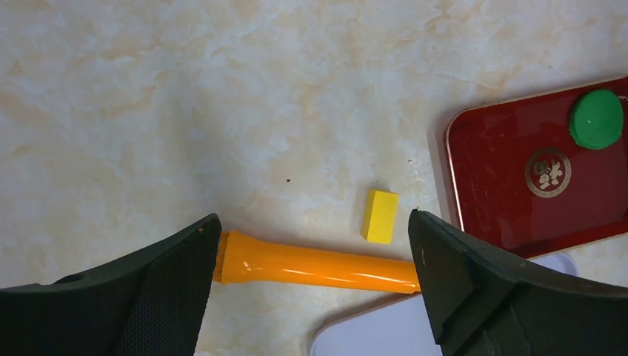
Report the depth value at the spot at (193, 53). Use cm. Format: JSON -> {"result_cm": 30.7}
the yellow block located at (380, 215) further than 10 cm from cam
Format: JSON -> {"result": true}
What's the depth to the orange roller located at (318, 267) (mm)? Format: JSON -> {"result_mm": 299}
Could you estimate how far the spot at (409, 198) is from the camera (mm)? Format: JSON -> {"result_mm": 337}
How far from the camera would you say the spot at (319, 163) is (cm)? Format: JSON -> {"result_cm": 32.6}
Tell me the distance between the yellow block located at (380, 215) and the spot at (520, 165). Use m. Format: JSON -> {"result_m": 0.171}
